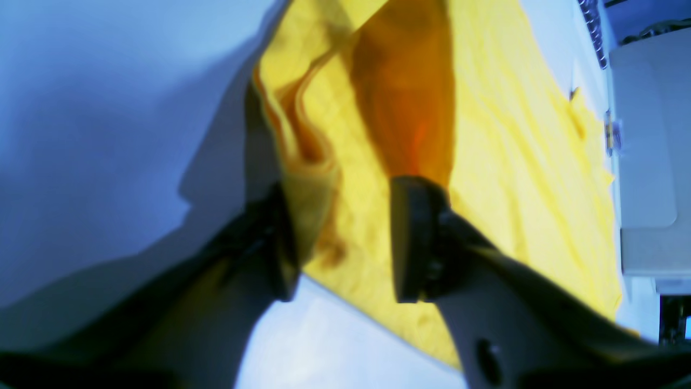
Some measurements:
Question: Guess how far pixel (108,286) is from the lens. (in m) Digits only.
Answer: 0.088

Question: How far is pixel (257,29) from where the picture was taken, in m? Digits only.
Answer: 0.120

Question: what is distance between pixel (108,286) and pixel (246,39)
(in m) Digits only.
Answer: 0.101

Question: Need depth of pixel (230,47) from the camera. (in m) Digits only.
Answer: 0.114

Question: Quick one: depth of pixel (219,116), in m? Digits only.
Answer: 0.111

Question: Looking at this photo, what's the depth of pixel (237,91), in m? Digits only.
Answer: 0.115

